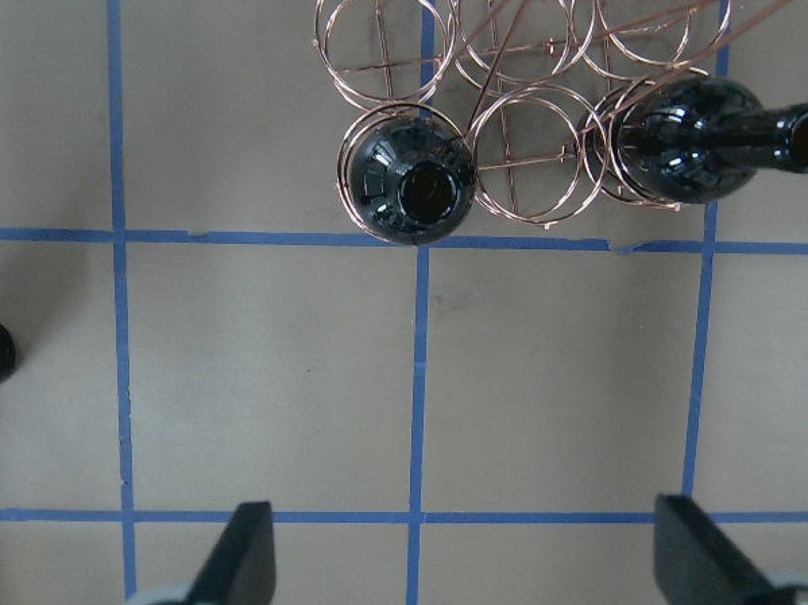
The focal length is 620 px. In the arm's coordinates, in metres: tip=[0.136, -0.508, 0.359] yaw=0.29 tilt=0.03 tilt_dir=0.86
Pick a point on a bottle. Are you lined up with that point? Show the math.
Bottle: pixel (694, 140)
Going straight down, the gripper lands at: (417, 319)
Offset right in the image ≈ 0.143 m
Offset up in the image ≈ 0.119 m
Image right, in the arm's axes = (cos(yaw), sin(yaw)) = (cos(0.29), sin(0.29)) = (0.958, 0.286)
Image up, in the arm's axes = (-sin(yaw), cos(yaw)) = (-0.286, 0.958)
Move = offset right × image right + offset up × image up = 0.143 × (0.958, 0.286) + 0.119 × (-0.286, 0.958) = (0.103, 0.155) m
Goal = tip + move = (0.136, -0.508) + (0.103, 0.155) = (0.239, -0.353) m
Distance to move = √(0.103² + 0.155²) = 0.186 m
Lined up (within 0.02 m)? 0.186 ≥ 0.02, so no
